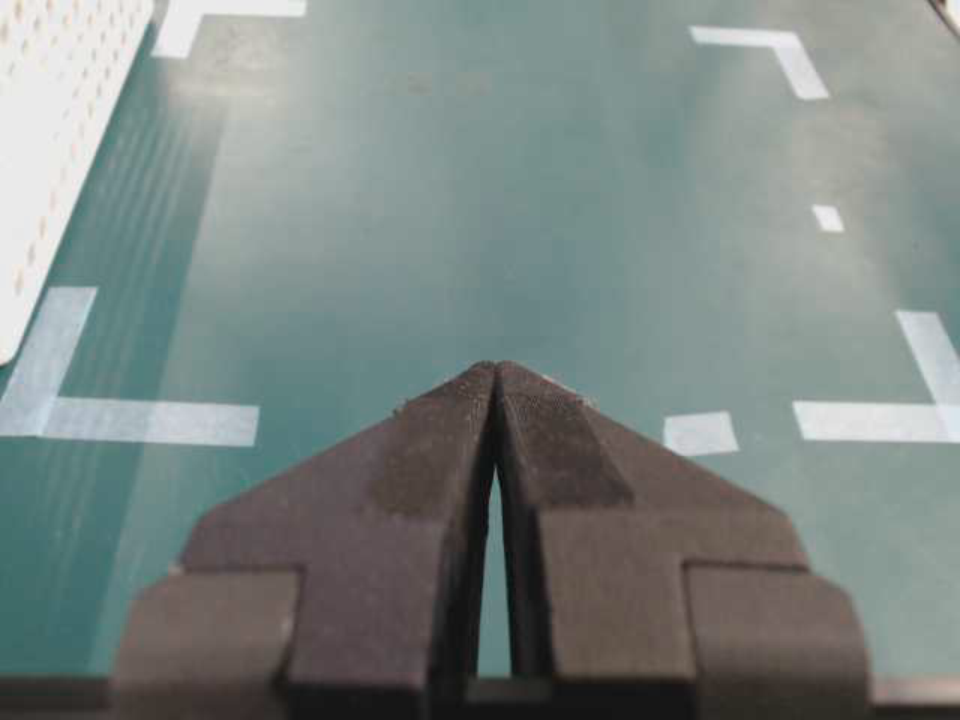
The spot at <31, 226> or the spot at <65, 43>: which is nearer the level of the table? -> The one that's lower is the spot at <31, 226>.
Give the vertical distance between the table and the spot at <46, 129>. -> Relative to the table, the height of the spot at <46, 129> is 0.041 metres.
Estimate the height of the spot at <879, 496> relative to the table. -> The spot at <879, 496> is 0.000 metres above the table.
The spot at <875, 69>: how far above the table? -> The spot at <875, 69> is 0.000 metres above the table.
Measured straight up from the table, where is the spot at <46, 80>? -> The spot at <46, 80> is 0.054 metres above the table.
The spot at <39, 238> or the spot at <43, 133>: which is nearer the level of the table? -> Of the spot at <39, 238> and the spot at <43, 133>, the spot at <39, 238> is lower.
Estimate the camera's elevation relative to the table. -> The camera is 0.254 metres above the table.
